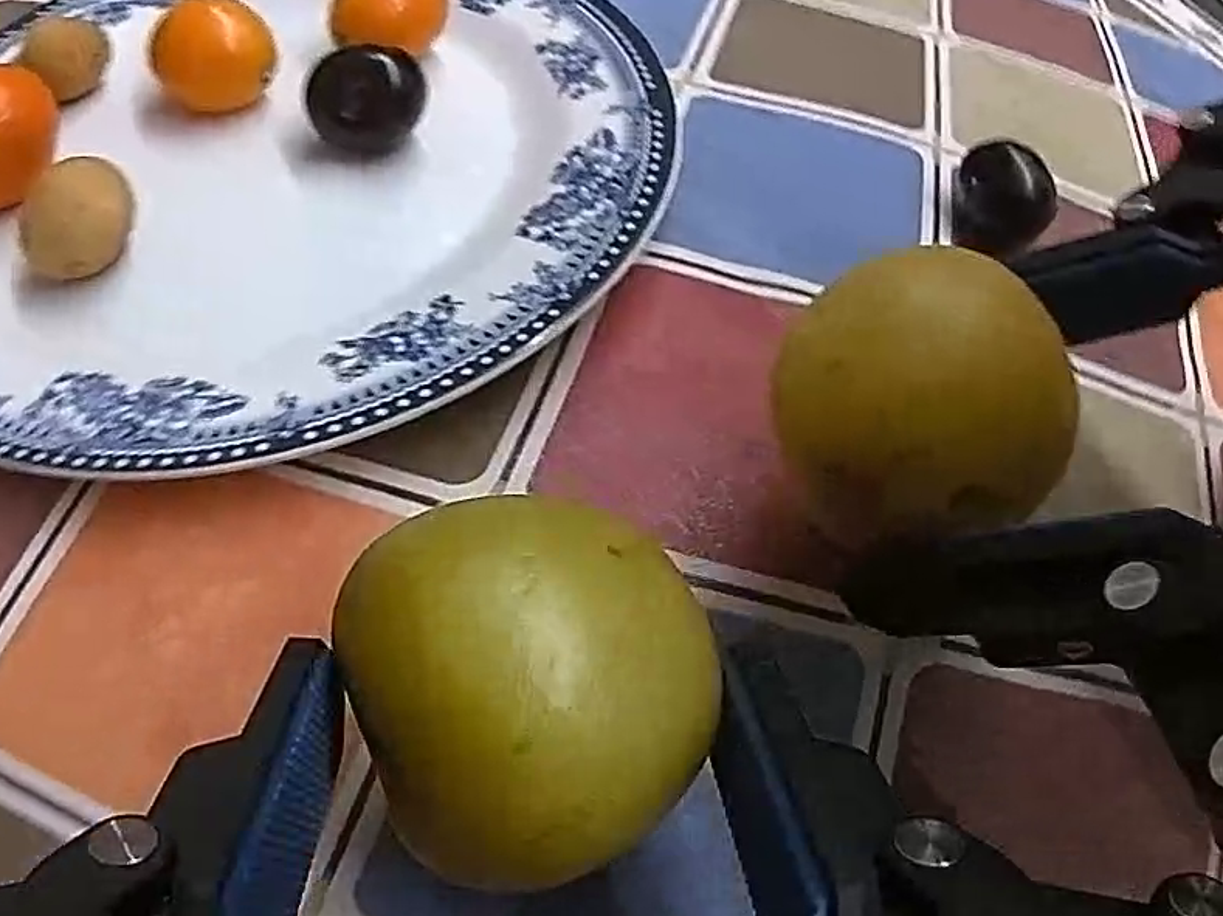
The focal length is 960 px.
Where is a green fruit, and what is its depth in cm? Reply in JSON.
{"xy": [521, 643], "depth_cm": 9.7}
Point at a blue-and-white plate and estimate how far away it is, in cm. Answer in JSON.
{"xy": [298, 295], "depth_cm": 19.6}
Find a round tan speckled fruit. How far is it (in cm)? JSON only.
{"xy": [73, 223], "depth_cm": 18.6}
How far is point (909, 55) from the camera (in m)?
0.275
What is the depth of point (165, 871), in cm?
7.3
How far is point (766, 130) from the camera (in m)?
0.242
